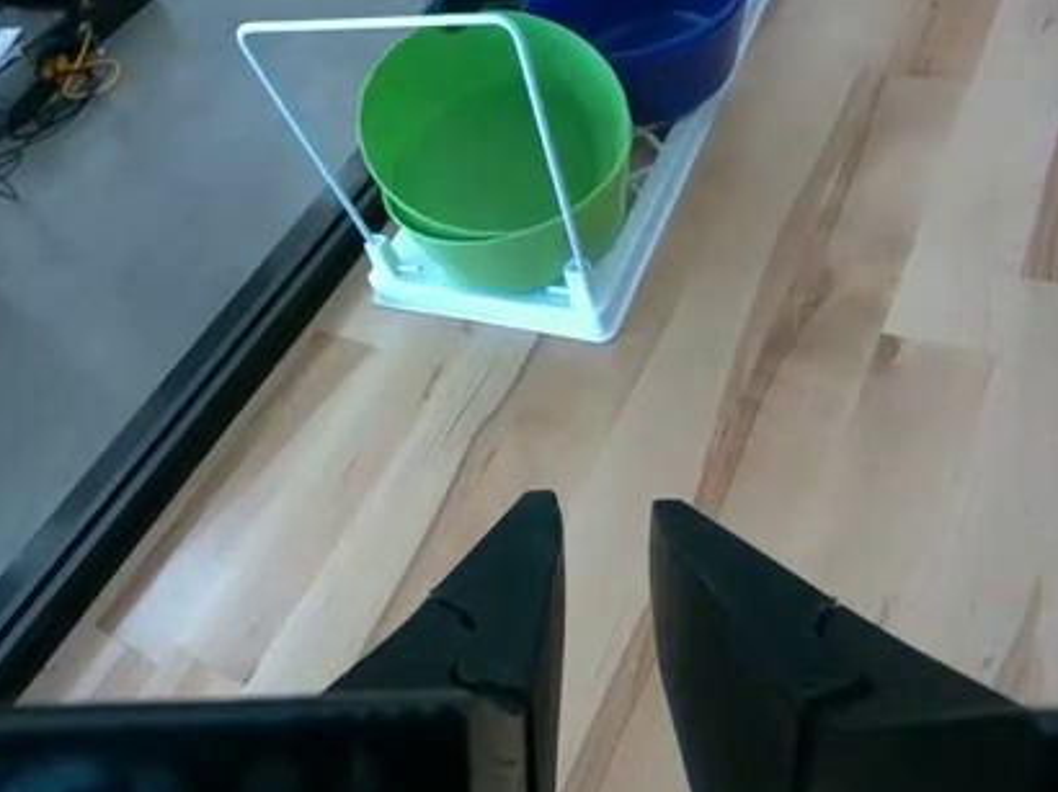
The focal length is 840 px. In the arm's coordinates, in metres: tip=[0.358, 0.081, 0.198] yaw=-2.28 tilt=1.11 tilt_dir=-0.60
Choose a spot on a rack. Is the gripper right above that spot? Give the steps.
Rack: pixel (571, 310)
Going straight down, the gripper lands: below the picture
Error right in the picture ≈ -0.030 m
Error up in the picture ≈ 0.222 m
Picture right, in the arm's axes = (cos(yaw), sin(yaw)) = (cos(-2.28), sin(-2.28)) = (-0.651, -0.759)
Picture up, in the arm's axes = (-sin(yaw), cos(yaw)) = (0.759, -0.651)
Move = error right × picture right + error up × picture up = -0.030 × (-0.651, -0.759) + 0.222 × (0.759, -0.651) = (0.188, -0.122) m
Target = tip + move = (0.358, 0.081) + (0.188, -0.122) = (0.546, -0.041) m
Length of the move = √(0.188² + (-0.122)²) = 0.224 m
Lined up (within 0.02 m)? 0.224 ≥ 0.02, so no
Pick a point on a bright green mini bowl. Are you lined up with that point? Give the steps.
Bright green mini bowl: pixel (445, 119)
Going straight down, the gripper lands: below the picture
Error right in the picture ≈ -0.077 m
Error up in the picture ≈ 0.302 m
Picture right, in the arm's axes = (cos(yaw), sin(yaw)) = (cos(-2.28), sin(-2.28)) = (-0.651, -0.759)
Picture up, in the arm's axes = (-sin(yaw), cos(yaw)) = (0.759, -0.651)
Move = error right × picture right + error up × picture up = -0.077 × (-0.651, -0.759) + 0.302 × (0.759, -0.651) = (0.279, -0.138) m
Target = tip + move = (0.358, 0.081) + (0.279, -0.138) = (0.637, -0.057) m
Length of the move = √(0.279² + (-0.138)²) = 0.311 m
Lined up (within 0.02 m)? 0.311 ≥ 0.02, so no
